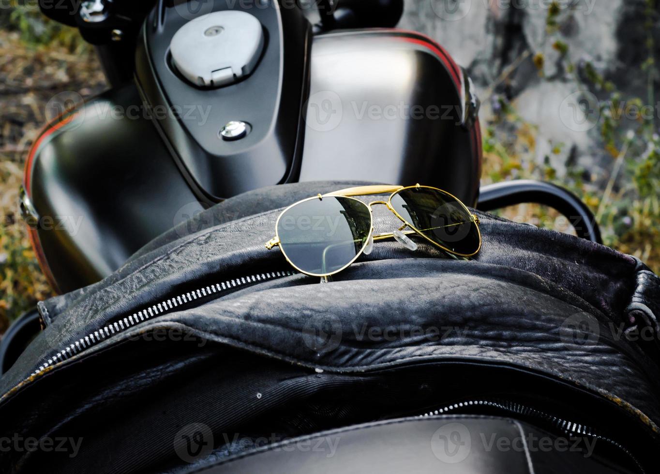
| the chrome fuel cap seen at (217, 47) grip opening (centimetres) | 8 |
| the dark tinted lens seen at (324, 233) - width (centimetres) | 6 |
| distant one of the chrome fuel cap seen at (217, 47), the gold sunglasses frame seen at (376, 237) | chrome fuel cap |
